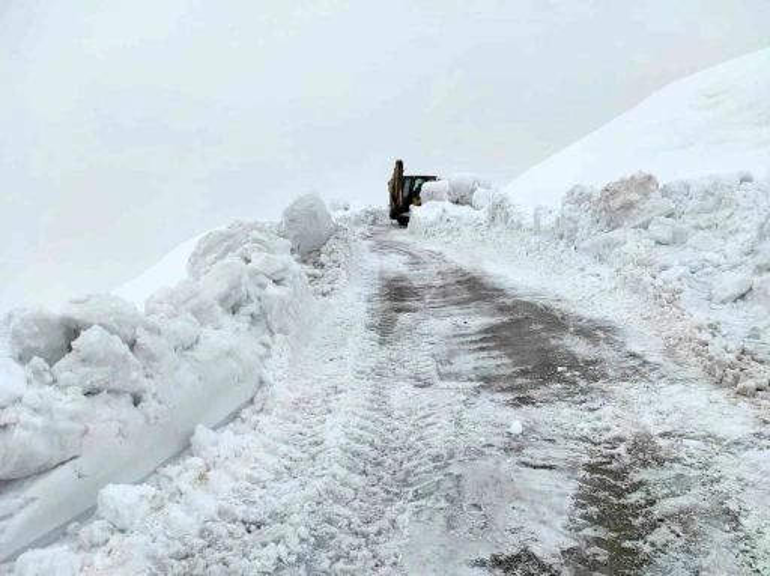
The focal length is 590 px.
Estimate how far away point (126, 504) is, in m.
3.234
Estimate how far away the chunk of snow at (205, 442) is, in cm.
399.2
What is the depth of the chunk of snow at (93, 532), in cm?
306.2
